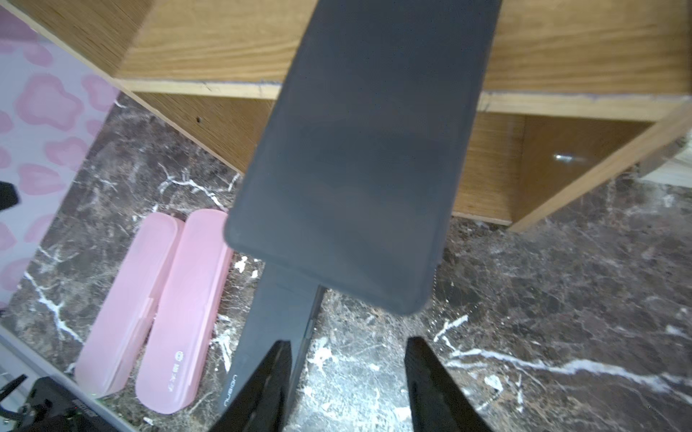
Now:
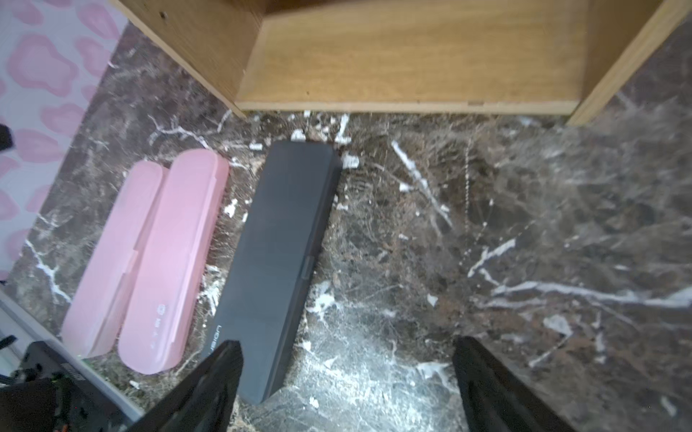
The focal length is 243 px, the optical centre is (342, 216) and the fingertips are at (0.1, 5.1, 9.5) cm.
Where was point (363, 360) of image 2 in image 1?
[353, 405]
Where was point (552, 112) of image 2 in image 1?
[496, 223]
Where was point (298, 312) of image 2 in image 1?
[302, 361]
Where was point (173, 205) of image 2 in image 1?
[188, 259]
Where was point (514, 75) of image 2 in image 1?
[470, 192]
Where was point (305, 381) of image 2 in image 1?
[306, 421]
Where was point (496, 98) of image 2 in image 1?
[457, 208]
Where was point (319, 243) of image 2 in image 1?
[319, 305]
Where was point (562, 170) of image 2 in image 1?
[501, 265]
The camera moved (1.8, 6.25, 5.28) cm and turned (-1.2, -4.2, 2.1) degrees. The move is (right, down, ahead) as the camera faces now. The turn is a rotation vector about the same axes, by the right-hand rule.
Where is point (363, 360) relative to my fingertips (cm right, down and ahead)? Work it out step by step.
Same point in image 1: (353, 405)
Lens distortion: small, but non-square pixels can throw off triangulation
Depth by eye ≈ 18.1 cm
Right of the camera ≈ 1.6 cm
Down from the camera ≈ 10.0 cm
From the fingertips = (right, down, depth) − fingertips = (1.6, 10.0, 18.1) − (0.1, 5.1, 9.5) = (1.5, 4.9, 8.6) cm
Between the fingers? no
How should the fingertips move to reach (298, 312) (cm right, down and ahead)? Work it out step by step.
Same point in image 1: (302, 361)
Lens distortion: small, but non-square pixels can throw off triangulation
Depth by eye ≈ 19.5 cm
Right of the camera ≈ -3.6 cm
Down from the camera ≈ 7.2 cm
From the fingertips = (right, down, depth) − fingertips = (-3.6, 7.2, 19.5) − (0.1, 5.1, 9.5) = (-3.7, 2.1, 10.0) cm
Between the fingers? no
